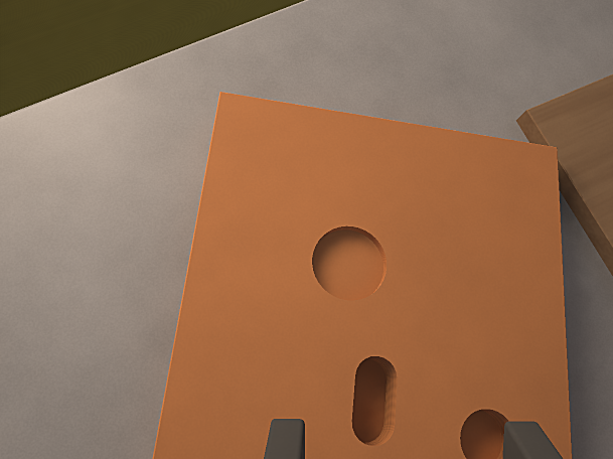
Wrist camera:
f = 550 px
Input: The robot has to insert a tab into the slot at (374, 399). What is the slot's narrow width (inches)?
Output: About 0.6 inches.
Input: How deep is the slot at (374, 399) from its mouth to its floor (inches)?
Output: About 0.6 inches.
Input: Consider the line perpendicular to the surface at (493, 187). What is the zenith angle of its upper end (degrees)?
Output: About 0°.
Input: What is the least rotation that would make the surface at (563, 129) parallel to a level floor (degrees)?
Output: About 0°.
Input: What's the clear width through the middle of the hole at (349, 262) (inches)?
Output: About 1.1 inches.
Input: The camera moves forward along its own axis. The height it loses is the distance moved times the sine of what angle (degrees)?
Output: About 72°.
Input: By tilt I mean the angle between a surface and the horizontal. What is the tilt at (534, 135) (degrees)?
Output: About 89°.
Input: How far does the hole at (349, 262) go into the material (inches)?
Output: About 0.2 inches.
